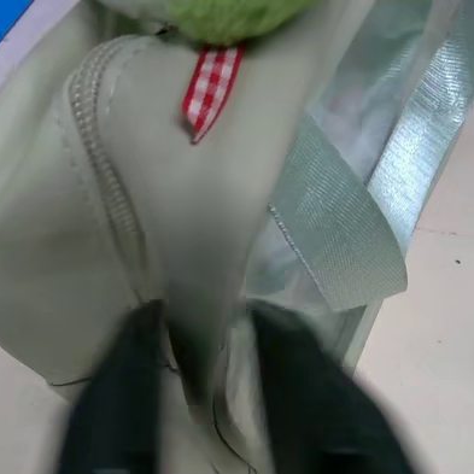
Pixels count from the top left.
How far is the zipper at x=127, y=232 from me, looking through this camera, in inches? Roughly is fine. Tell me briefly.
The range from the camera to the zipper at x=127, y=232 is 4 inches.
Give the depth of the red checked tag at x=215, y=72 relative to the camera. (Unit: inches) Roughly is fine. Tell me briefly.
The distance from the camera to the red checked tag at x=215, y=72 is 3 inches.
